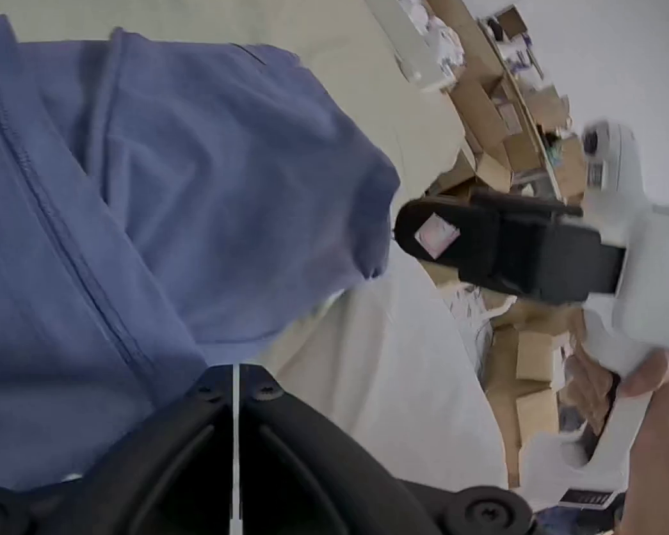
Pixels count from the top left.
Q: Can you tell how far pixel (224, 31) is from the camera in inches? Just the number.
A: 8.4
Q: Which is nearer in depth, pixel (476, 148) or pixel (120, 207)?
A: pixel (120, 207)
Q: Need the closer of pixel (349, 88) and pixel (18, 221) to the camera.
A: pixel (18, 221)
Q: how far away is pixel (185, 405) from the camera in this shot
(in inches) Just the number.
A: 3.2
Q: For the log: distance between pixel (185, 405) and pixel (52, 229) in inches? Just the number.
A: 2.6
